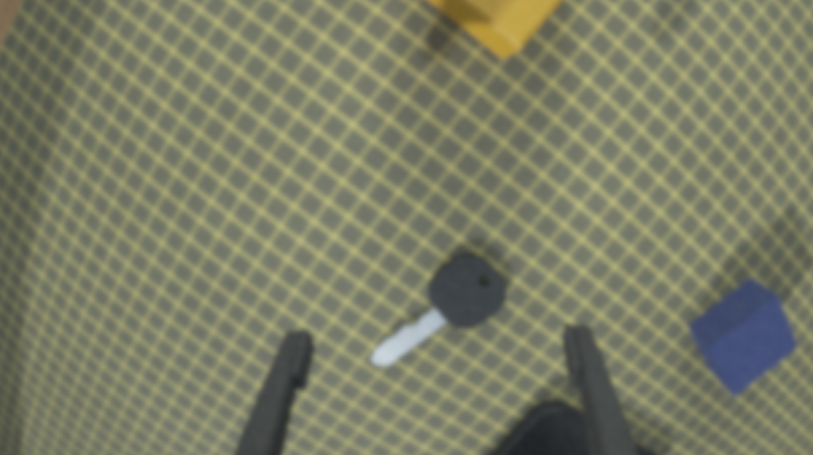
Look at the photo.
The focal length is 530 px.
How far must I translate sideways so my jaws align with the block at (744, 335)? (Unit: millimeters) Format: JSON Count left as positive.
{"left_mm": -107}

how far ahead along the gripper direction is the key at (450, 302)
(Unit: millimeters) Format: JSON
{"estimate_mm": 41}

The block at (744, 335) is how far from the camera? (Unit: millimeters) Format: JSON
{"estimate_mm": 173}

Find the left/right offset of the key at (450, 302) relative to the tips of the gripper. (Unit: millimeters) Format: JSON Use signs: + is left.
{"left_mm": -2}

